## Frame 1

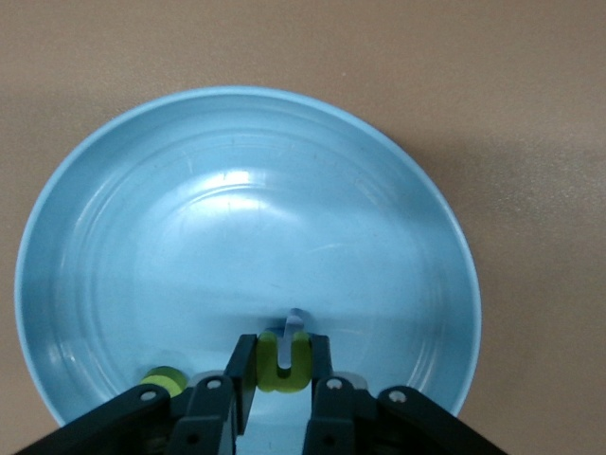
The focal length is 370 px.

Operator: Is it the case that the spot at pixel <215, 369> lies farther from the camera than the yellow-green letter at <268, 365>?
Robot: Yes
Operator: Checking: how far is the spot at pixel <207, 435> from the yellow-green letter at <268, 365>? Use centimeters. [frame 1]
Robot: About 6.4cm
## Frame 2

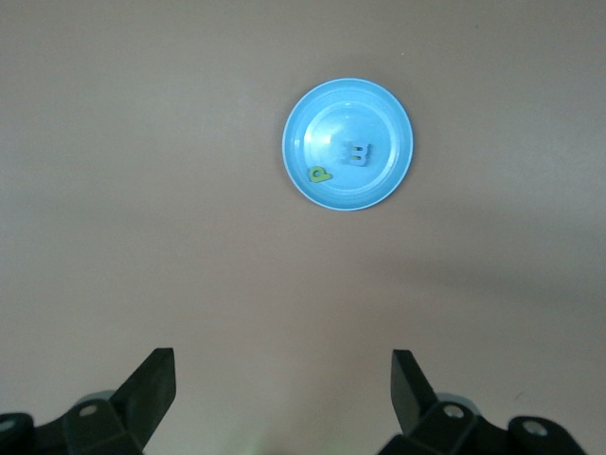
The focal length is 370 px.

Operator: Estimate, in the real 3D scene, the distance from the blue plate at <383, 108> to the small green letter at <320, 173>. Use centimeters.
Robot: About 13.8cm
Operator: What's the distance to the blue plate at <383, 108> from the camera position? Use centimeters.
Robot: About 56.2cm
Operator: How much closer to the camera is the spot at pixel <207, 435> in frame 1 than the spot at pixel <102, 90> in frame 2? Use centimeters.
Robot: 53.5cm
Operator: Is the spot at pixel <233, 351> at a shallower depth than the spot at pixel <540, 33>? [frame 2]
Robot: No
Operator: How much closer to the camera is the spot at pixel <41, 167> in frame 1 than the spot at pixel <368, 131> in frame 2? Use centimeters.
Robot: 40.2cm
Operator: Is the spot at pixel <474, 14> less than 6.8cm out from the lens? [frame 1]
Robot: No
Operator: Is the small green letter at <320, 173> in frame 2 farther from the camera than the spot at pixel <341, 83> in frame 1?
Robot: Yes
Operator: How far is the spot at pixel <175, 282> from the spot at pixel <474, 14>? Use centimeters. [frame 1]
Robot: About 17.8cm
